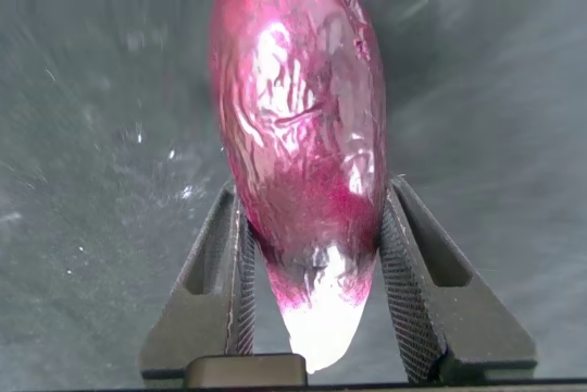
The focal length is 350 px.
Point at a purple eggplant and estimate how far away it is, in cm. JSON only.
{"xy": [300, 120], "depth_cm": 7.8}
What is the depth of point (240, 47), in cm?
7.3
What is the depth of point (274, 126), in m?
0.079
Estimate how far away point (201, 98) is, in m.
0.137
